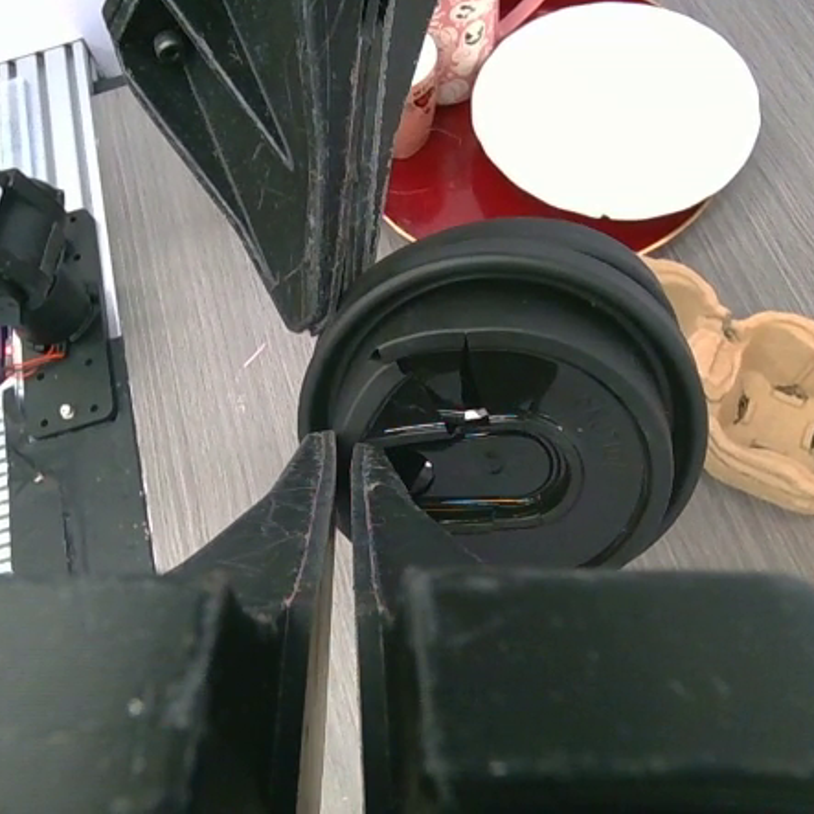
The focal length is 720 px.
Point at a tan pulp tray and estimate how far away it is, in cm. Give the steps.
Pixel: (813, 405)
Endpoints: (724, 481), (791, 314)
Size in pixels = sqrt((791 - 724)^2 + (481 - 314)^2) = 180 px
Physical size: about 10.9 cm
Depth = focal length * physical size / size in pixels = 720 * 10.9 / 180 = 43.6 cm
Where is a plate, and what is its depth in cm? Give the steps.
Pixel: (616, 111)
Endpoints: (473, 111), (759, 111)
Size in pixels = 759 - 473 = 286 px
Physical size: about 20.8 cm
Depth = focal length * physical size / size in pixels = 720 * 20.8 / 286 = 52.4 cm
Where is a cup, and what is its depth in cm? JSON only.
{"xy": [469, 28], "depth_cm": 53.9}
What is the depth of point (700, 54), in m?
0.554
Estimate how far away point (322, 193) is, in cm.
14.8
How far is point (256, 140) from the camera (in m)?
0.158
